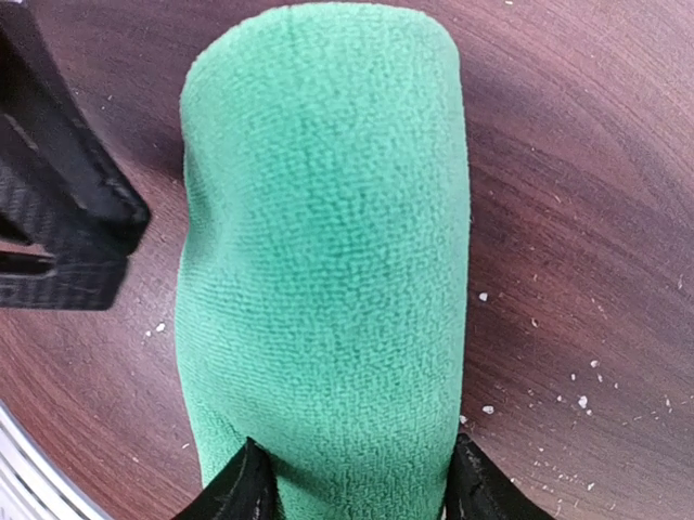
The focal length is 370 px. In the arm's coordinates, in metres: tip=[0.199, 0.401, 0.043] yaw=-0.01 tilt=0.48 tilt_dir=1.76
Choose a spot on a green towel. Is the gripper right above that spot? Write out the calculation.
Green towel: pixel (323, 278)
Going straight down, the gripper lands at: (358, 454)
Offset right in the picture ≈ -0.002 m
Offset up in the picture ≈ 0.049 m
Picture right, in the arm's axes = (cos(yaw), sin(yaw)) = (cos(-0.01), sin(-0.01)) = (1.000, -0.010)
Picture up, in the arm's axes = (-sin(yaw), cos(yaw)) = (0.010, 1.000)
Move = offset right · picture right + offset up · picture up = -0.002 · (1.000, -0.010) + 0.049 · (0.010, 1.000) = (-0.002, 0.049) m
Target = tip + move = (0.199, 0.401) + (-0.002, 0.049) = (0.197, 0.450) m
Length of the move = √((-0.002)² + 0.049²) = 0.049 m
Lined up (within 0.02 m)? 0.049 ≥ 0.02, so no
